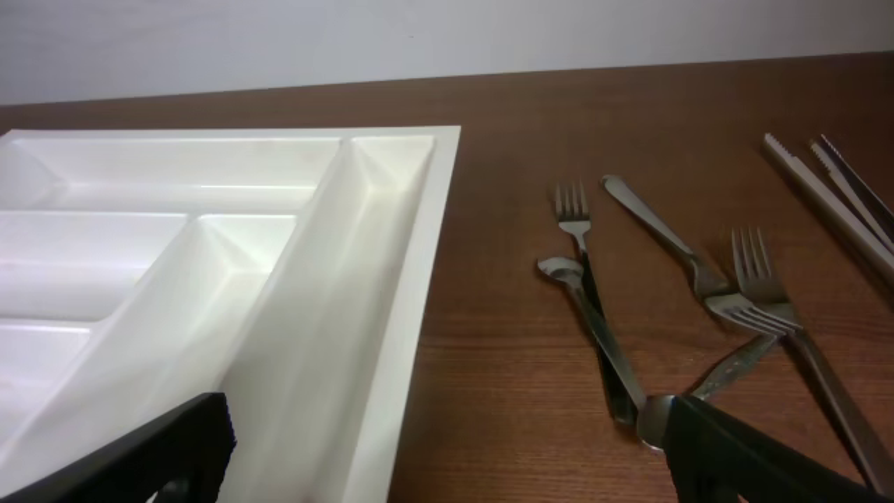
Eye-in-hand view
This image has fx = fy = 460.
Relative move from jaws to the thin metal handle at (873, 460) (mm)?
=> right by 197; down by 103; forward by 78
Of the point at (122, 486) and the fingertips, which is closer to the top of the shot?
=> the fingertips
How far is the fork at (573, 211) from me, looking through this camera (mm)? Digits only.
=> 354
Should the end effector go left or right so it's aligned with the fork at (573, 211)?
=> right
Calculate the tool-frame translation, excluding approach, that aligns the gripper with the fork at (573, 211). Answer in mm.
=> right by 100; down by 49
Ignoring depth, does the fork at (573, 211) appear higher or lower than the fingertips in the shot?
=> higher
